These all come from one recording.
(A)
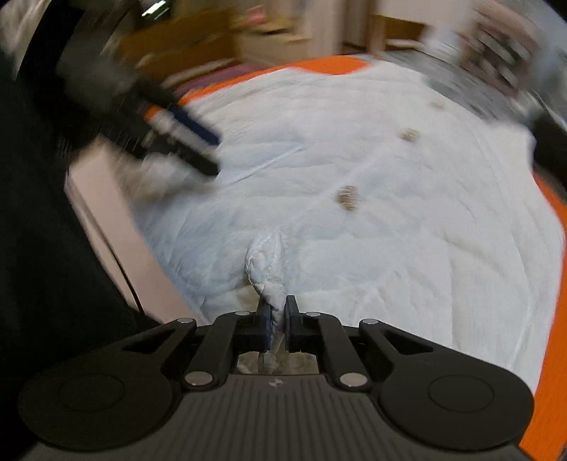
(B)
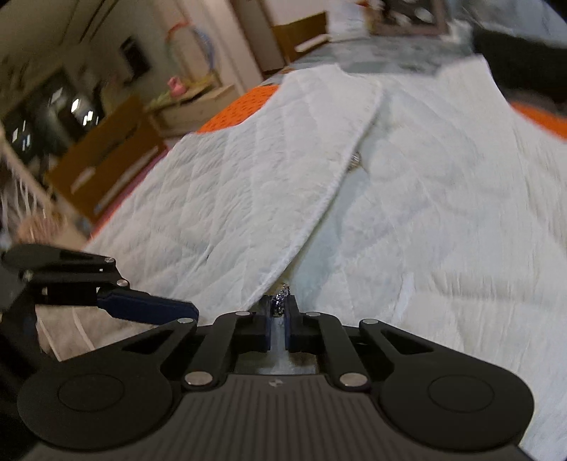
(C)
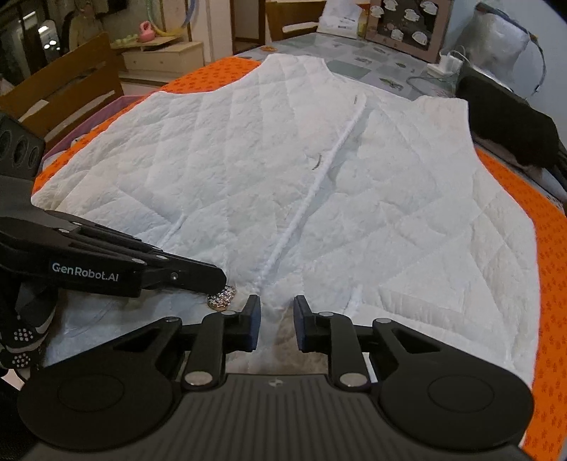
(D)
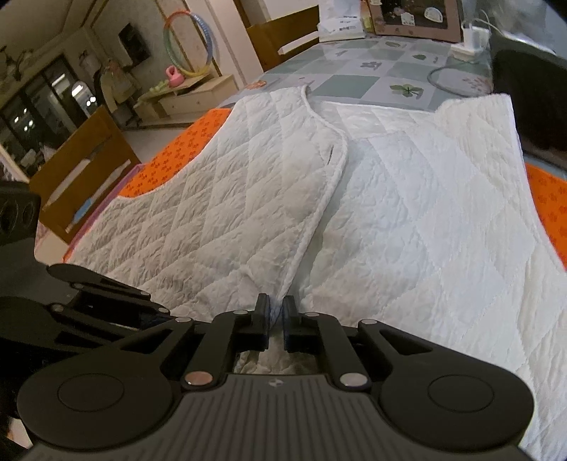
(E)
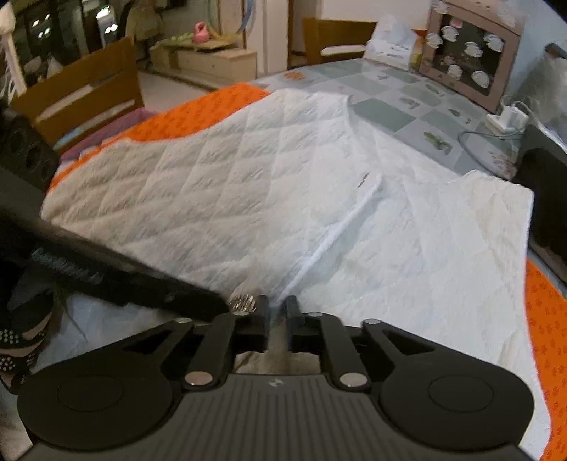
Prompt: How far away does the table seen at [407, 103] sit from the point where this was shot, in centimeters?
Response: 42.9 centimetres

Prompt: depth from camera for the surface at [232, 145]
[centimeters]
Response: 26.7 centimetres

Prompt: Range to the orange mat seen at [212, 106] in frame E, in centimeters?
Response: 37.7 centimetres

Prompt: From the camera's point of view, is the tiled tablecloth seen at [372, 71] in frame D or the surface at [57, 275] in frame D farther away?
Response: the tiled tablecloth seen at [372, 71] in frame D

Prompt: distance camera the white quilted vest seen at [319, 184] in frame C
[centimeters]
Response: 22.0 centimetres

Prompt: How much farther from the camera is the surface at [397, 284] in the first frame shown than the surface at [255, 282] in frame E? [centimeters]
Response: 3.1 centimetres

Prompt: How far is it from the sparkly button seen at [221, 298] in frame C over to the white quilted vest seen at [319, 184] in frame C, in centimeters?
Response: 12.2 centimetres

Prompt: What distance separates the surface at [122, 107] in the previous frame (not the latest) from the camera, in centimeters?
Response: 367.3 centimetres

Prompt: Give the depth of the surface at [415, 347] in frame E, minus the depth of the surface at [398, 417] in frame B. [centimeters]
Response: 3.1 centimetres

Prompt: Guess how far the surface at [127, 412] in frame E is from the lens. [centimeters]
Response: 3.7 centimetres

